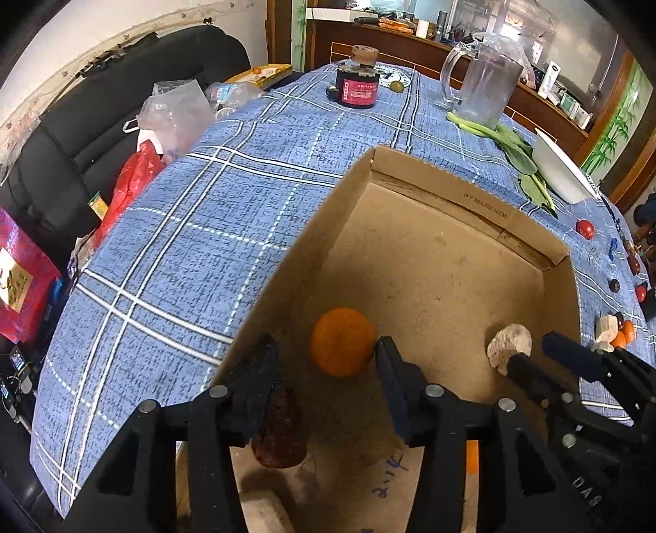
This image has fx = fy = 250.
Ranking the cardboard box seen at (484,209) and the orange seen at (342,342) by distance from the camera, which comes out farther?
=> the cardboard box
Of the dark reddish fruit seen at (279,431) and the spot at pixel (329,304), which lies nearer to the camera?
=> the dark reddish fruit seen at (279,431)
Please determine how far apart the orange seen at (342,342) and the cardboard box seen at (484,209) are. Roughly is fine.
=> about 160 mm
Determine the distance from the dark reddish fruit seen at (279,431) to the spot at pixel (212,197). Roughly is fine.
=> about 177 mm
